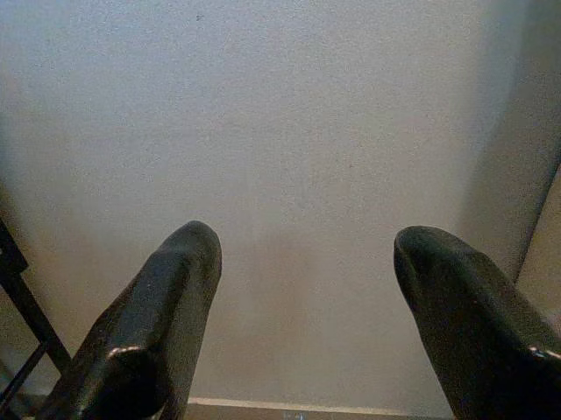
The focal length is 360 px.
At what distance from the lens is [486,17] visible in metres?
0.336

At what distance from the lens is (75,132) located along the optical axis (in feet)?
1.468

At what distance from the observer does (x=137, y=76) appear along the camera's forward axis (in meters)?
0.402

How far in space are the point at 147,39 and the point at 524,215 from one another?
49.5cm

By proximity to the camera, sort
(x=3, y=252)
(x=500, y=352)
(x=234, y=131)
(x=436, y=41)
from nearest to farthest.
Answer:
(x=500, y=352) < (x=436, y=41) < (x=234, y=131) < (x=3, y=252)

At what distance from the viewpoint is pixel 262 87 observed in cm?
39.5

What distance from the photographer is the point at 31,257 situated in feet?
1.890

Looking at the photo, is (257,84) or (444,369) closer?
(444,369)

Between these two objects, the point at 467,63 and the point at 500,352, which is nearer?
the point at 500,352

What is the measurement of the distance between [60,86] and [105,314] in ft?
1.478

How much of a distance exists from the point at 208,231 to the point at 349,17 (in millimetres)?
326

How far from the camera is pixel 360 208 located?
1.529ft

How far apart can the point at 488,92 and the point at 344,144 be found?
0.158 metres

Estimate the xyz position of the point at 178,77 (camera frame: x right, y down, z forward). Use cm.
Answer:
(-11.6, -14.4, 39.9)

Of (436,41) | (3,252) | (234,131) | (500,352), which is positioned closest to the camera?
(500,352)

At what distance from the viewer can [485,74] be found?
0.364 meters

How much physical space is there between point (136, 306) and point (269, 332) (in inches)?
23.04

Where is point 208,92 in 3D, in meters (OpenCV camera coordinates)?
(-0.083, -0.129, 0.404)

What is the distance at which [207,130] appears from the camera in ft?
1.408

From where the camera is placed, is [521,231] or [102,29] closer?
[102,29]

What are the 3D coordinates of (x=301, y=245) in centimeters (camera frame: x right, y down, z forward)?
(2.8, 5.7, 50.5)

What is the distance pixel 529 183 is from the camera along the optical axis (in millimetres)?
425
